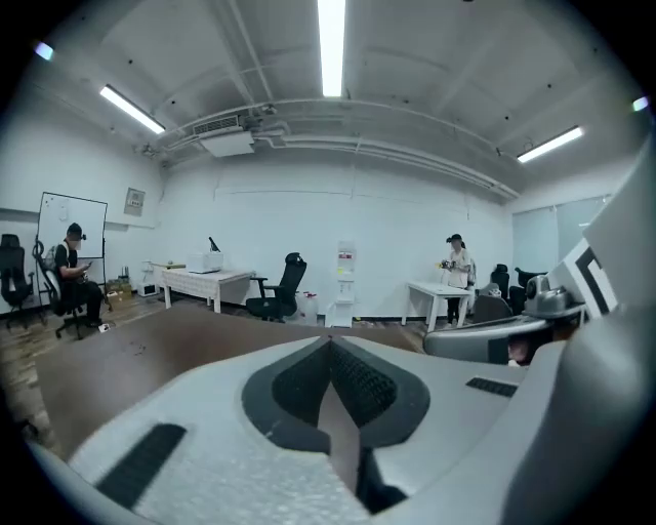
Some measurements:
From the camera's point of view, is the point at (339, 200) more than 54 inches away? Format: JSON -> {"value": true}
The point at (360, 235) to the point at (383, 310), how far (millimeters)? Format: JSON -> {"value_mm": 1298}
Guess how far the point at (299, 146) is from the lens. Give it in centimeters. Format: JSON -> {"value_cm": 200.0}
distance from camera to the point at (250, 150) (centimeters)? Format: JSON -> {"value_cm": 216.6}
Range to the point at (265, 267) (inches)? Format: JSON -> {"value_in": 95.6}
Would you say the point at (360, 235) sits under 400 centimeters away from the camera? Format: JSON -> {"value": true}
